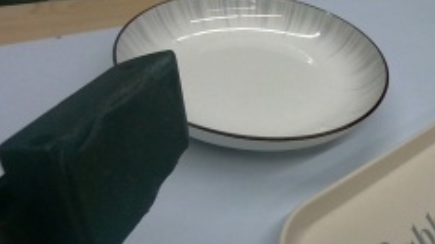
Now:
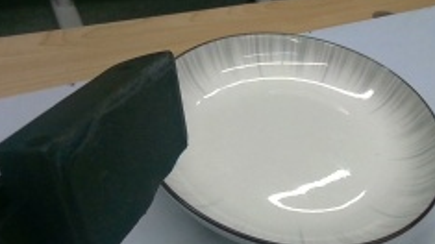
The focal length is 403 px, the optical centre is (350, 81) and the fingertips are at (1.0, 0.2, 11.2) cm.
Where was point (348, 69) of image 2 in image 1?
[308, 21]
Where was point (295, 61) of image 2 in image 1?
[259, 14]
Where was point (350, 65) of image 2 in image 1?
[310, 18]
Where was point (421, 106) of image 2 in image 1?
[370, 47]
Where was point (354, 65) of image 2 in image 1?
[313, 18]
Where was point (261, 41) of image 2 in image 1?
out of view
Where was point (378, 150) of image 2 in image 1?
[332, 85]
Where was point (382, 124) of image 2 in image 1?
[338, 65]
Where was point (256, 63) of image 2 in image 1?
[223, 16]
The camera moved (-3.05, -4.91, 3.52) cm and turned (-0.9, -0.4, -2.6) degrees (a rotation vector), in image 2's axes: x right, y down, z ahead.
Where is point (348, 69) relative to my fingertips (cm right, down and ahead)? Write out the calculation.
In image 1: (308, 21)
Lens distortion: small
With the camera's turn undone = (308, 21) rotated by (0.9, 0.4, 2.6) degrees = (314, 13)
Parallax in y = 13 − 69 = -56 px
Pixels from centre = 13 − 81 = -68 px
Depth = (focal length × move down − pixels from centre × move ahead) / parallax = (403 × (-4.91) − (-68) × 3.52) / (-56) = (-1978.73 − (-239.36)) / (-56) = -1739.37 / (-56) = 31.1 cm
Right of the camera = (x − centre x) × depth / focal length = (348 − 350) × 31.1 / 403 = -0.2 cm
Down from the camera = (y − centre y) × depth / focal length = (69 − 81) × 31.1 / 403 = -0.9 cm
From the fingertips = (right, down, depth) − fingertips = (-0.2, -0.9, 31.1) − (1.0, 0.2, 11.2) = (-1.2, -1.1, 19.9) cm
Between the fingers? no
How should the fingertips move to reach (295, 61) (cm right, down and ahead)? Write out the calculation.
In image 1: (259, 14)
Lens distortion: small
With the camera's turn undone = (259, 14) rotated by (0.9, 0.4, 2.6) degrees = (265, 4)
Parallax in y = 4 − 61 = -57 px
Pixels from centre = 4 − 81 = -77 px
Depth = (focal length × move down − pixels from centre × move ahead) / parallax = (403 × (-4.91) − (-77) × 3.52) / (-57) = (-1978.73 − (-271.04)) / (-57) = -1707.69 / (-57) = 30.0 cm
Right of the camera = (x − centre x) × depth / focal length = (295 − 350) × 30.0 / 403 = -4.1 cm
Down from the camera = (y − centre y) × depth / focal length = (61 − 81) × 30.0 / 403 = -1.5 cm
From the fingertips = (right, down, depth) − fingertips = (-4.1, -1.5, 30.0) − (1.0, 0.2, 11.2) = (-5.1, -1.7, 18.8) cm
Between the fingers? no
